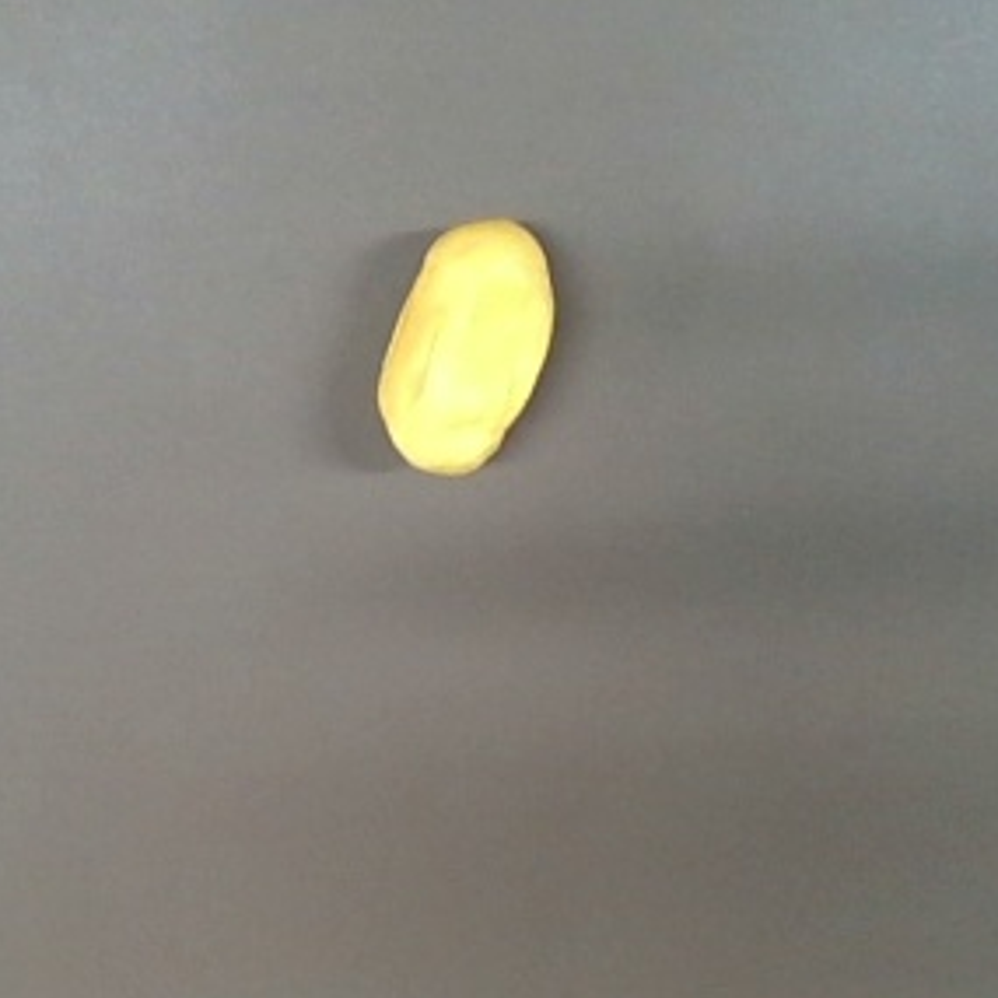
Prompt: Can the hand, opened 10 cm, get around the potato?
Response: Yes.

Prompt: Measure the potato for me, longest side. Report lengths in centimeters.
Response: 9.3

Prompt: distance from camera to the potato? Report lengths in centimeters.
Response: 47.4

